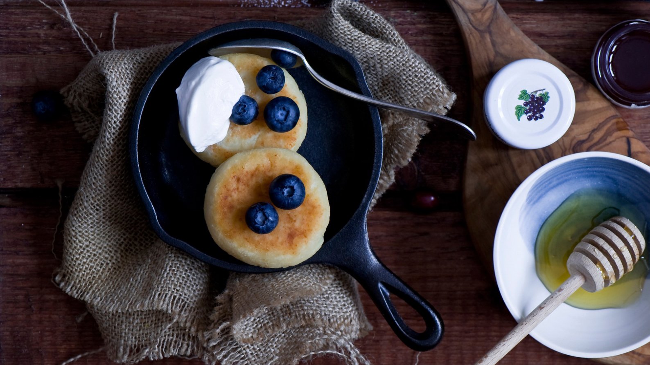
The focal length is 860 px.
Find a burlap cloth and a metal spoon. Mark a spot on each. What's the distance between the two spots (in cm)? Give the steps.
Burlap cloth: at (183, 285), depth ≈ 53.3 cm
Metal spoon: at (322, 81), depth ≈ 53.2 cm
Gap across the image ≈ 15.3 cm
Depth gap = 53.3 - 53.2 = 0.1 cm
Distance = sqrt(gap across the image^2 + depth gap^2) = sqrt(15.3^2 + 0.1^2) = 15.3 cm
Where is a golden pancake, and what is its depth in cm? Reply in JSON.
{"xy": [251, 191], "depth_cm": 51.5}
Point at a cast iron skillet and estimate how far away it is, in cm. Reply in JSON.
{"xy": [323, 148], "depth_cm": 55.9}
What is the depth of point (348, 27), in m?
0.536
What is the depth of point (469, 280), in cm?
57.5
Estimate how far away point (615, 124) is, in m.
0.561
